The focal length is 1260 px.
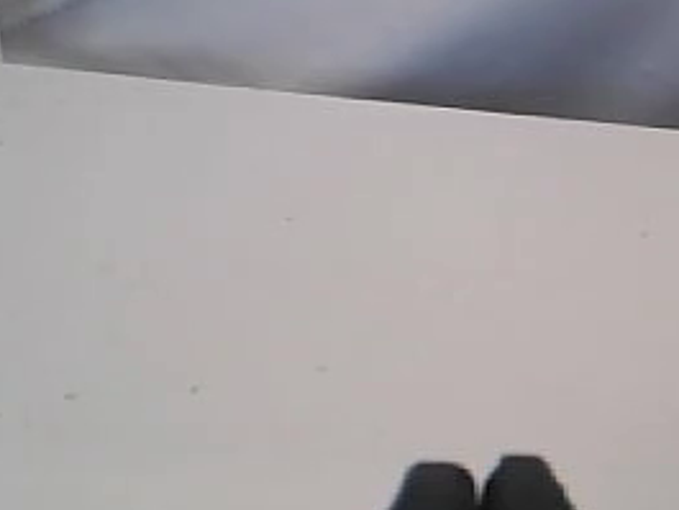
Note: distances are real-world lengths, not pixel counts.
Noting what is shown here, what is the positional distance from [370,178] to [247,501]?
0.806 ft

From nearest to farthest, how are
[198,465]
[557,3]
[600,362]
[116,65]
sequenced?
[198,465]
[600,362]
[557,3]
[116,65]

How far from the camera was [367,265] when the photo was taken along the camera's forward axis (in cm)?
55.4

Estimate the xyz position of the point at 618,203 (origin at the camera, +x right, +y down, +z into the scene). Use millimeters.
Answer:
(138, -25, 612)

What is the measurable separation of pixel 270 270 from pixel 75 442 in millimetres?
133

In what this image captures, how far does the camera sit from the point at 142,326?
1.670 ft

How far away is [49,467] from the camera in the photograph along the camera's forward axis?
1.425 ft

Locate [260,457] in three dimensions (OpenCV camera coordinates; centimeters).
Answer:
(-2.7, 7.0, 43.9)

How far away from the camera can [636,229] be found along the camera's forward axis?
23.16 inches

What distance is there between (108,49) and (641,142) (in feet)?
1.274

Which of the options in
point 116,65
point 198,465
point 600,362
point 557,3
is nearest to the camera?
point 198,465

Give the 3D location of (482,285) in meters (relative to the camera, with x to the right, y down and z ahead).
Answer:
(0.062, 0.013, 0.541)

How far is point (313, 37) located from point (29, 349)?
16.43 inches

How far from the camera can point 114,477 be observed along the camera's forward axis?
429 millimetres

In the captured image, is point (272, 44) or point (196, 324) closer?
point (196, 324)

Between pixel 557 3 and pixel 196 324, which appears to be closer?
pixel 196 324

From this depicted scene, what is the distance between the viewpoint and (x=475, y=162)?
0.648 metres

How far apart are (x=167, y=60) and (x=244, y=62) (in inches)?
2.08

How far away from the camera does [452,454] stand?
0.441 m

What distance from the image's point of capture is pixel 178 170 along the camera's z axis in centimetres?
63.2

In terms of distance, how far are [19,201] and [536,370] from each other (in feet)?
0.848

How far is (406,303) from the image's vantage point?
52.8 centimetres

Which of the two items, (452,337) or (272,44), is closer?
(452,337)
